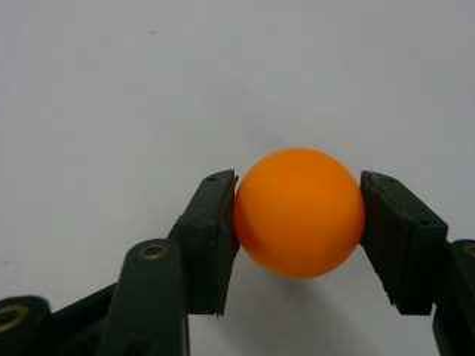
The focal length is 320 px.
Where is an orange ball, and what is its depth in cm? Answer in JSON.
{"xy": [299, 199], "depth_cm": 7.7}
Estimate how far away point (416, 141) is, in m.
0.18
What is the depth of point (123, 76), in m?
0.17
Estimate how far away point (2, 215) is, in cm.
13.6
